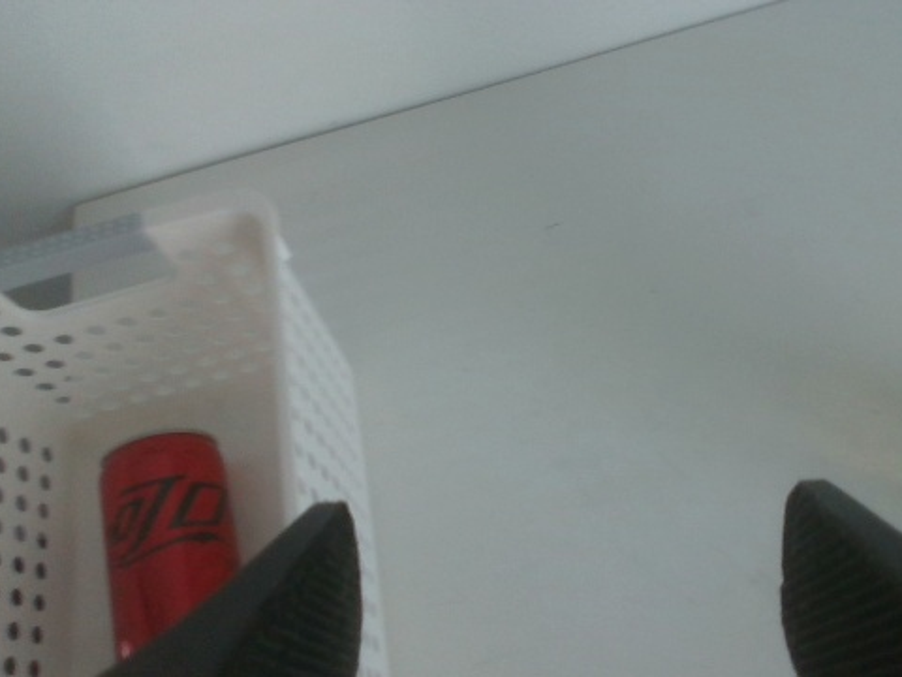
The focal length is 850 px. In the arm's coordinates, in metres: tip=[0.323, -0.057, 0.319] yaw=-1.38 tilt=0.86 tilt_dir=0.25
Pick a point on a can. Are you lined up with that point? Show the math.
Can: at (162, 536)
Where the gripper would land if lowered vertically: below the image
Error right in the image ≈ -0.200 m
Error up in the image ≈ 0.076 m
Image right, in the arm's axes = (cos(yaw), sin(yaw)) = (cos(-1.38), sin(-1.38)) = (0.190, -0.982)
Image up, in the arm's axes = (-sin(yaw), cos(yaw)) = (0.982, 0.190)
Move = error right × image right + error up × image up = -0.200 × (0.190, -0.982) + 0.076 × (0.982, 0.190) = (0.037, 0.211) m
Target = tip + move = (0.323, -0.057) + (0.037, 0.211) = (0.360, 0.154) m
Distance to move = √(0.037² + 0.211²) = 0.214 m
Lined up (within 0.02 m)? 0.214 ≥ 0.02, so no
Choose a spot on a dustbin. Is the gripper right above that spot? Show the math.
Dustbin: at (314, 407)
Where the gripper would land if lowered vertically: below the image
Error right in the image ≈ -0.114 m
Error up in the image ≈ 0.110 m
Image right, in the arm's axes = (cos(yaw), sin(yaw)) = (cos(-1.38), sin(-1.38)) = (0.190, -0.982)
Image up, in the arm's axes = (-sin(yaw), cos(yaw)) = (0.982, 0.190)
Move = error right × image right + error up × image up = -0.114 × (0.190, -0.982) + 0.110 × (0.982, 0.190) = (0.086, 0.133) m
Target = tip + move = (0.323, -0.057) + (0.086, 0.133) = (0.409, 0.076) m
Distance to move = √(0.086² + 0.133²) = 0.158 m
Lined up (within 0.02 m)? 0.158 ≥ 0.02, so no
